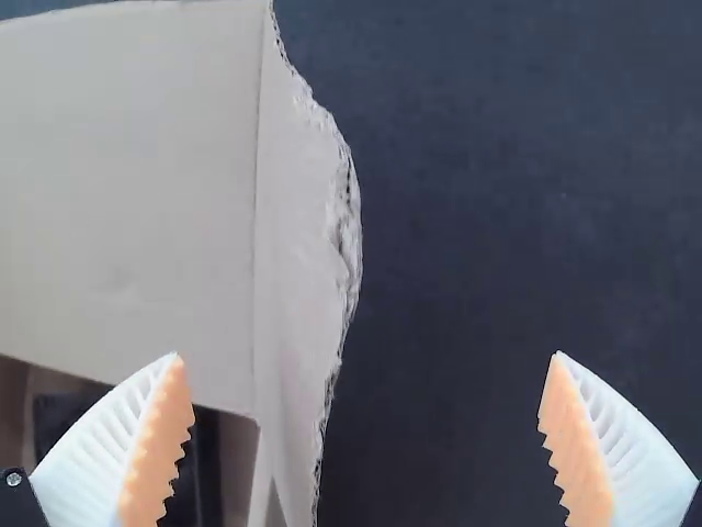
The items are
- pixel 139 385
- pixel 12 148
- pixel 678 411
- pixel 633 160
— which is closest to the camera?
pixel 139 385

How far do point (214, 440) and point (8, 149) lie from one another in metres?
0.162

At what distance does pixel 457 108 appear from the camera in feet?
1.016

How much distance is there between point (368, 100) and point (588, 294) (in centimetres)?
15.4

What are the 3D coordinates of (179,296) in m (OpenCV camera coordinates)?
(-0.056, 0.006, 0.180)

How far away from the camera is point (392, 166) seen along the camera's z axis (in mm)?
304

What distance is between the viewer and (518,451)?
0.264 m

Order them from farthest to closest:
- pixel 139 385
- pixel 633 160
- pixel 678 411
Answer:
1. pixel 633 160
2. pixel 678 411
3. pixel 139 385

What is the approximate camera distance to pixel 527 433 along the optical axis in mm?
266

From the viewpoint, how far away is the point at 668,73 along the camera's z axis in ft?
1.007

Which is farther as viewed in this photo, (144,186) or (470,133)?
(470,133)

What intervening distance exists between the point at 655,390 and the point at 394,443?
0.439ft

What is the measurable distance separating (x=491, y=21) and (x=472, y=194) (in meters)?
0.116

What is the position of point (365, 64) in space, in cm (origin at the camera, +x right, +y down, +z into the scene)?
(0.4, -11.9, 32.1)

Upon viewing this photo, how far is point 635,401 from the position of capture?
10.40 inches

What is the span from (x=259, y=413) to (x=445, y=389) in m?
0.114

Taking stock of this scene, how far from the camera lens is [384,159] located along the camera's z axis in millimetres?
305

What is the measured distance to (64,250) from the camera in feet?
0.593

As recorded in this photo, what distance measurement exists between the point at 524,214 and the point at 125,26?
211mm

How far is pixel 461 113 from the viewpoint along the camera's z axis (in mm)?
309

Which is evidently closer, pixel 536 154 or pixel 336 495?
pixel 336 495

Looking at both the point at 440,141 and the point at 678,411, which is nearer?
the point at 678,411

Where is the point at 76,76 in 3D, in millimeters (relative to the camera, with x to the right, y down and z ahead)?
(-88, -62, 158)
